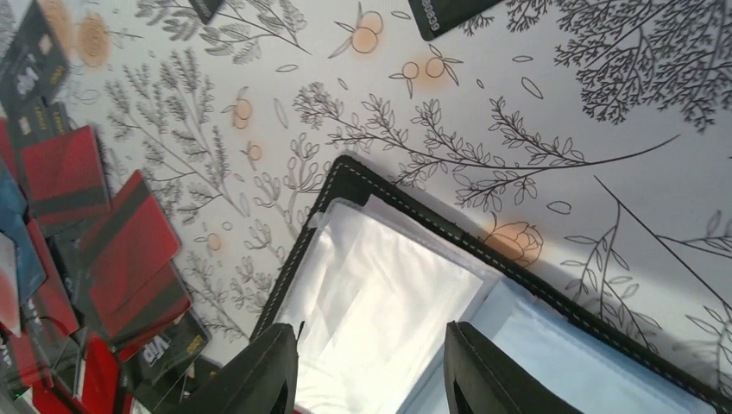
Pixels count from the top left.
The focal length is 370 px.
Q: What 3D move, in the hand's own frame, puts the fingertips on the black VIP card at pixel (435, 19)? No need to be exact.
A: 2 centimetres right, 8 centimetres up and 7 centimetres forward to get there.
Q: How deep is the red card at pixel (65, 172) relative to the fingertips, in the gripper's pointing direction? No need to be exact.
A: Roughly 15 centimetres ahead of the tips.
Q: Could you work out how far sideways the hand needs to shift to line up with the red card at pixel (65, 172)? No need to be exact.
A: Estimate: 20 centimetres left.
